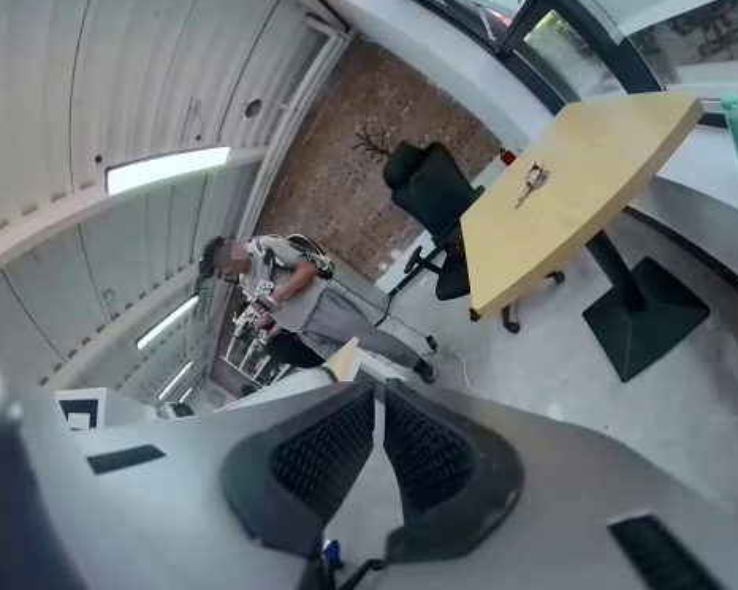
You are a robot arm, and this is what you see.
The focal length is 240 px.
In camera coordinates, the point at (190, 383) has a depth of 5.0 metres.
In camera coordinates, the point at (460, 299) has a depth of 2.0 metres.
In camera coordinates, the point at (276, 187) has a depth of 3.2 metres.
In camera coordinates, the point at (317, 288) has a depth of 1.5 metres.
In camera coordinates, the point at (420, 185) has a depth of 1.4 metres.
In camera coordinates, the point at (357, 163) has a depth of 2.8 metres.
